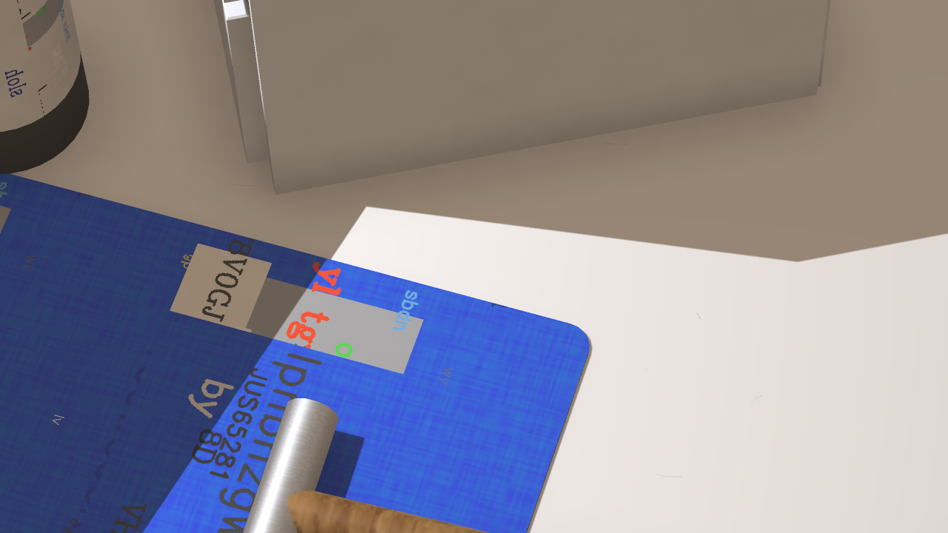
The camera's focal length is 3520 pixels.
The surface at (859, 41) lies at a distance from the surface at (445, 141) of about 0.2 metres.
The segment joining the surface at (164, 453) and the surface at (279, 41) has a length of 0.2 metres.
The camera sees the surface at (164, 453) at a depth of 1.7 metres.
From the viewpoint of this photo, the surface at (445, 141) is 1.8 metres away.
